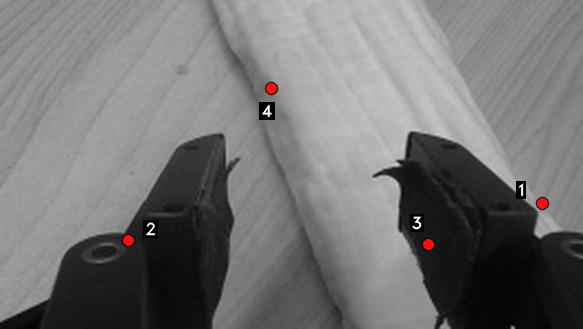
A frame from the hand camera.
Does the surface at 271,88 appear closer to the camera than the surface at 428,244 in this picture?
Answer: Nope.
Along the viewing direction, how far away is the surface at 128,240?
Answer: The depth is 74 mm.
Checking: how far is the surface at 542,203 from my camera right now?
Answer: The camera is 156 mm from the surface at 542,203.
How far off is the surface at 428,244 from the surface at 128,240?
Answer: Around 56 mm.
